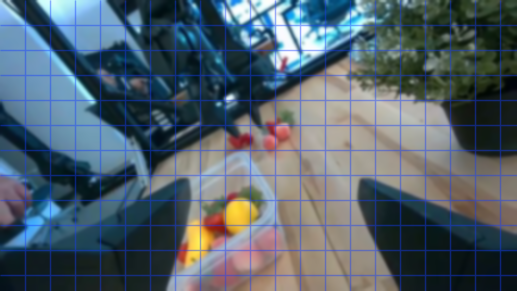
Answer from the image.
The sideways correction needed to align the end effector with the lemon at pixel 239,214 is 0.033 metres to the left.
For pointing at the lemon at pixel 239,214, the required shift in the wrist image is down.
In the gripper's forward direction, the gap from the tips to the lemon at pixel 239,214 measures 0.172 metres.
